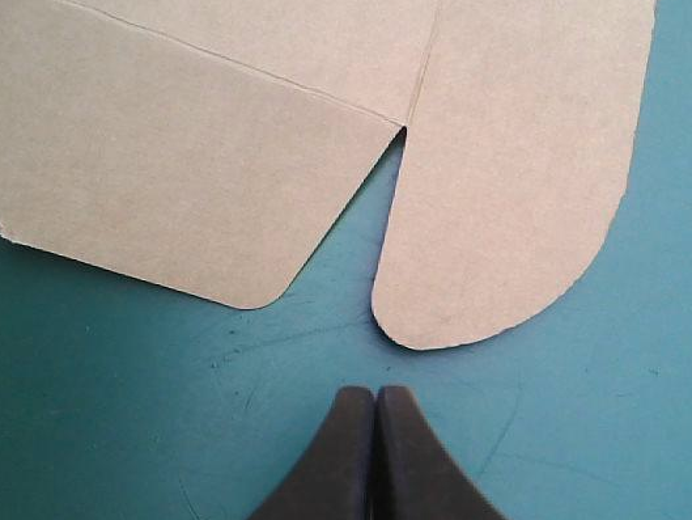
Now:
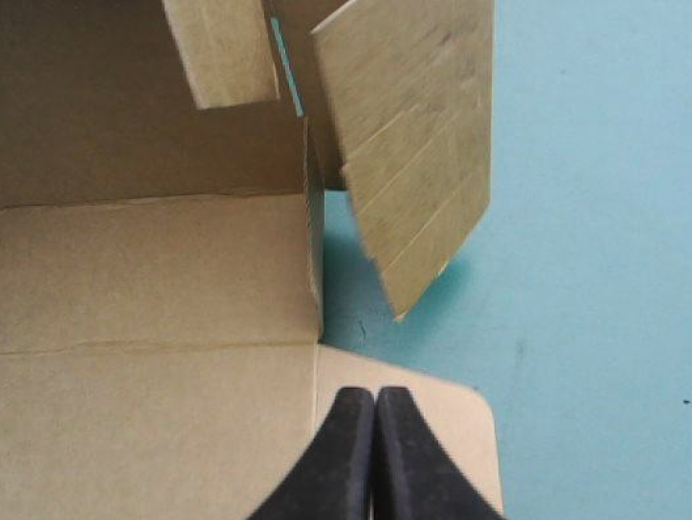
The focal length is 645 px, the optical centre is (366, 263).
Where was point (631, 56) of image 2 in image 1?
out of view
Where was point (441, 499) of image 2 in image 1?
on the gripper
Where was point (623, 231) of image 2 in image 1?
out of view
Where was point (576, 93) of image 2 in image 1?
out of view
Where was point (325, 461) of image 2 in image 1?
on the gripper
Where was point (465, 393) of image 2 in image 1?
out of view
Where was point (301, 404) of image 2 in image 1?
out of view
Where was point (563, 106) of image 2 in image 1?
out of view
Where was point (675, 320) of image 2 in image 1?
out of view
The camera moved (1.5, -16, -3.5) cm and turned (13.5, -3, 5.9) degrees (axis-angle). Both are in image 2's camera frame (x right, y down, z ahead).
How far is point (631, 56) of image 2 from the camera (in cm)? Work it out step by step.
In image 1: out of view, so can't triangulate
Depth ≈ 48.9 cm
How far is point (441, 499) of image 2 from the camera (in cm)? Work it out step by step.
In image 1: it moves with the camera, so can't triangulate
Depth ≈ 8.1 cm
